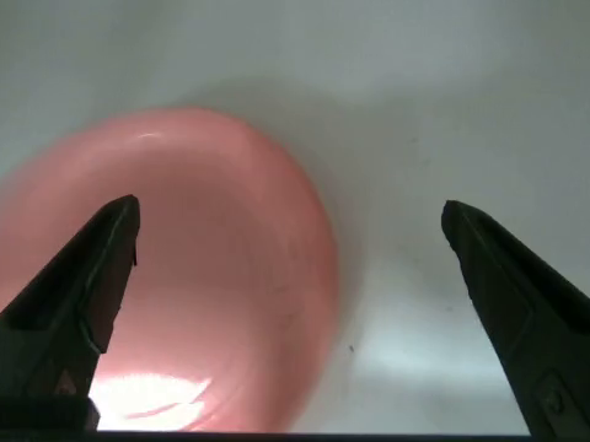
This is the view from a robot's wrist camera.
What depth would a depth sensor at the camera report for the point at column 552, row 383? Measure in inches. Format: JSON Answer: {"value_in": 3.4}
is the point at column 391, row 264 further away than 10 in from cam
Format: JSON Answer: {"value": false}
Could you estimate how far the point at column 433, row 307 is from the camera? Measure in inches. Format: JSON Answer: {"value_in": 6.5}
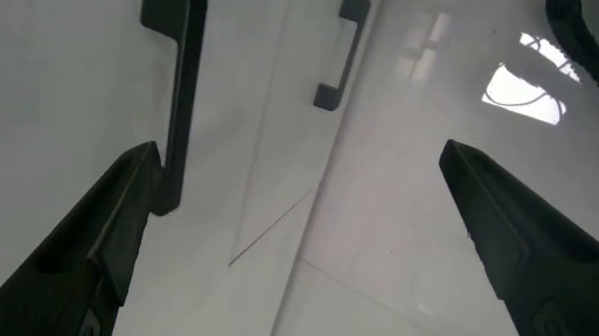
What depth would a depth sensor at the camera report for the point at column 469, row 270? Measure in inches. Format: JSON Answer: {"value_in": 22.4}
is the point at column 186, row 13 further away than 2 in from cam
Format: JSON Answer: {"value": true}
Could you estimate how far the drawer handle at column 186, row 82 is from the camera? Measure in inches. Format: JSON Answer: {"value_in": 6.3}
